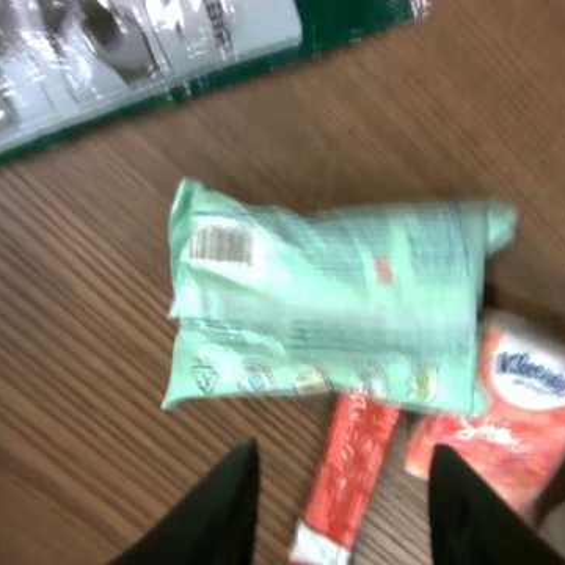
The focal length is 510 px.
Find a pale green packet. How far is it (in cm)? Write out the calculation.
Pixel: (328, 298)
Endpoints: (177, 294), (478, 304)
Size in pixels = √((478 - 177)² + (304 - 294)²) = 301 px
Actual size ≈ 10.3 cm
Distance from the camera = focal length · actual size / size in pixels = 510 · 10.3 / 301 = 17.5 cm
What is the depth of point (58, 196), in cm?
20.9
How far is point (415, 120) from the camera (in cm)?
18.6
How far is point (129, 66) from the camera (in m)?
0.178
